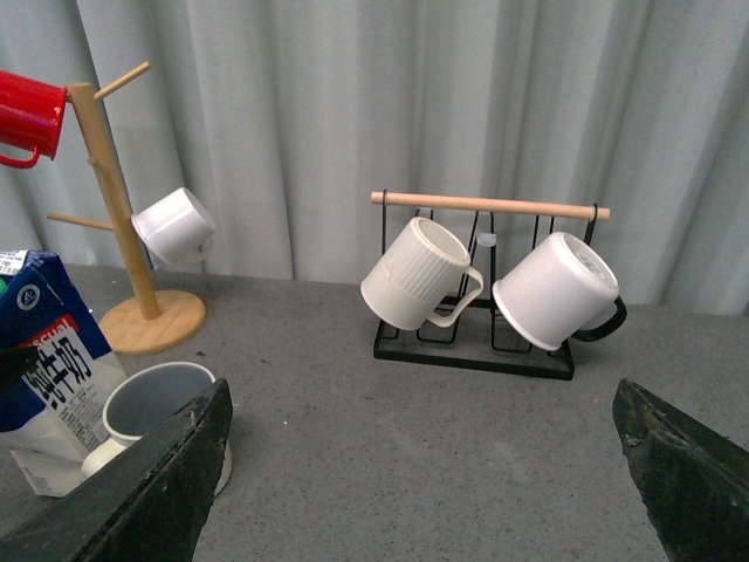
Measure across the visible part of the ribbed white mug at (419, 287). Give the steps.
Real size ≈ 11.3 cm
Opposite edges: (391, 324), (458, 240)
Size in pixels = √((458 - 391)² + (324 - 240)²) = 107 px
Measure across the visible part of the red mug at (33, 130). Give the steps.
Real size ≈ 7.8 cm
Opposite edges: (33, 80), (33, 166)
Size in pixels = 166 - 80 = 86 px
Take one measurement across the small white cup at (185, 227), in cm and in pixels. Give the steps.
Real size ≈ 7.6 cm
Opposite edges: (149, 249), (207, 214)
Size in pixels = √((207 - 149)² + (249 - 214)²) = 68 px
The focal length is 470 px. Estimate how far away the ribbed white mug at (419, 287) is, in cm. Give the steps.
Distance = focal length × real size / size in pixels = 470 × 11.3 / 107 = 49.6 cm
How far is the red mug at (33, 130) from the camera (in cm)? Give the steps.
Distance = focal length × real size / size in pixels = 470 × 7.8 / 86 = 42.6 cm
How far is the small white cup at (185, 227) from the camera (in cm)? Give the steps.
Distance = focal length × real size / size in pixels = 470 × 7.6 / 68 = 52.5 cm
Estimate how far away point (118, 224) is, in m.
0.518
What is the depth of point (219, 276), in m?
0.710
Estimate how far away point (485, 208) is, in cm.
49.6
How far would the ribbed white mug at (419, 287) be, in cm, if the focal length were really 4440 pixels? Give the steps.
Distance = focal length × real size / size in pixels = 4440 × 11.3 / 107 = 468.9 cm
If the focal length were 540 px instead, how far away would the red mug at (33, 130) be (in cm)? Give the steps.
Distance = focal length × real size / size in pixels = 540 × 7.8 / 86 = 49.0 cm
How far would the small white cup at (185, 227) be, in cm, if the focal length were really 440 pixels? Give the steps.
Distance = focal length × real size / size in pixels = 440 × 7.6 / 68 = 49.2 cm
